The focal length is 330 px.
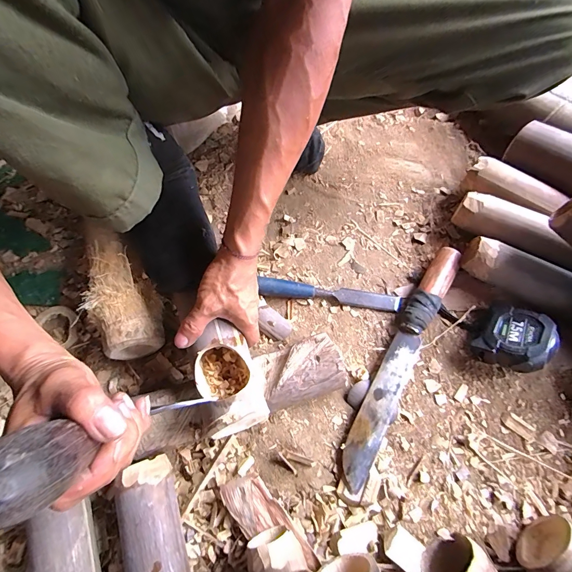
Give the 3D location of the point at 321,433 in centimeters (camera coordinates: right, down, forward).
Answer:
(4.6, 19.0, 42.6)

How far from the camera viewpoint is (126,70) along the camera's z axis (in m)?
0.26

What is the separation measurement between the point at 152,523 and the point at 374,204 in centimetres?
52.3

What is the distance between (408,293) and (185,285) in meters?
0.32

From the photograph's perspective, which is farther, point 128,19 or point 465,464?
point 465,464

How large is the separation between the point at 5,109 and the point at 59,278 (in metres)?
0.41

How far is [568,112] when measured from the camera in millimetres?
526

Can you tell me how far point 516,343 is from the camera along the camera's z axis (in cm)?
41.9

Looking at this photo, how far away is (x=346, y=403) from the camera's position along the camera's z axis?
0.44 metres

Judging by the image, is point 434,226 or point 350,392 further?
point 434,226

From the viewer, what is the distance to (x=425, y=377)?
1.491ft

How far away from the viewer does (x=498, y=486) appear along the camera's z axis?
1.345 ft

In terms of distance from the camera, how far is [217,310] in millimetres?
352

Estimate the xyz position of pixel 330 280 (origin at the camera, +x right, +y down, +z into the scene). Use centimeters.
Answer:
(6.7, -0.9, 50.4)

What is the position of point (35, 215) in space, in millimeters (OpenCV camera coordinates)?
(-415, -117, 544)

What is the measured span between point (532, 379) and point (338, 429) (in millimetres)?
264

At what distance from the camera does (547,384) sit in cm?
44.2

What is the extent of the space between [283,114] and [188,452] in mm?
396

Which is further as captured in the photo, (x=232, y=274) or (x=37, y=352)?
(x=232, y=274)

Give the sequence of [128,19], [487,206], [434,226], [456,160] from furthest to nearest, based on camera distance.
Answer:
[456,160], [434,226], [487,206], [128,19]

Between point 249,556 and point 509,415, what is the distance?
14.09 inches

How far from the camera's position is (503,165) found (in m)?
0.51

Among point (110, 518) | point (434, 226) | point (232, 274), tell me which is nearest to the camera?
point (232, 274)
